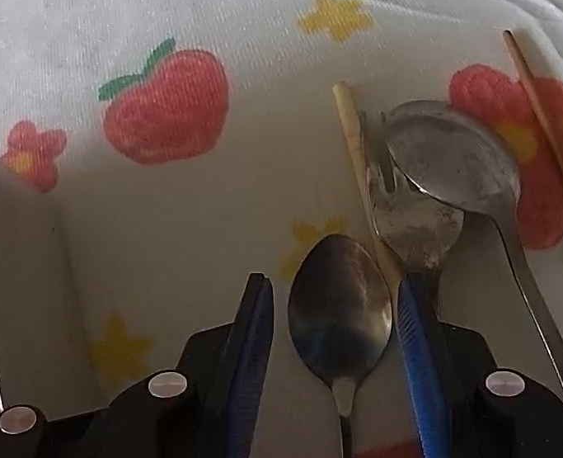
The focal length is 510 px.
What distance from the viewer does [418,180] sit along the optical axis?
0.142m

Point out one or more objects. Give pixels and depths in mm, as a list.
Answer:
- worn steel fork (413,220): 138 mm
- pale bamboo chopstick (355,150): 163 mm
- small steel teaspoon (341,321): 139 mm
- rectangular steel tray (16,212): 132 mm
- larger steel spoon (454,158): 147 mm

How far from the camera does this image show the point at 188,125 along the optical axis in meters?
0.174

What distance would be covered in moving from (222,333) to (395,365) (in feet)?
0.209

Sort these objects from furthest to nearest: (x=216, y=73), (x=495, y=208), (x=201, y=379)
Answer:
1. (x=216, y=73)
2. (x=495, y=208)
3. (x=201, y=379)

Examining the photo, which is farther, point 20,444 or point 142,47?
point 142,47

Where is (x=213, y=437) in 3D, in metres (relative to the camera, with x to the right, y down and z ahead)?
(-0.011, 0.034, 0.077)

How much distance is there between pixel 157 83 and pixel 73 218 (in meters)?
0.059

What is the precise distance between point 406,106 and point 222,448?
0.126 m

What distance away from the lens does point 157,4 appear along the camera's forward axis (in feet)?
0.638

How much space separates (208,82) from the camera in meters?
0.179

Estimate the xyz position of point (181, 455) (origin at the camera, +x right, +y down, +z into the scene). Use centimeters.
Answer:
(-1.6, 3.6, 7.4)

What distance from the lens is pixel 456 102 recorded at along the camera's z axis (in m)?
0.166

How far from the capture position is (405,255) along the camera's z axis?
0.137 m

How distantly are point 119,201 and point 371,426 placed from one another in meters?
0.109

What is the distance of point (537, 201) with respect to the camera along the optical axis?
0.152m

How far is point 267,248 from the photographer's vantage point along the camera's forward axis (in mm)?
158

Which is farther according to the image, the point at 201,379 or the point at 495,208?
the point at 495,208
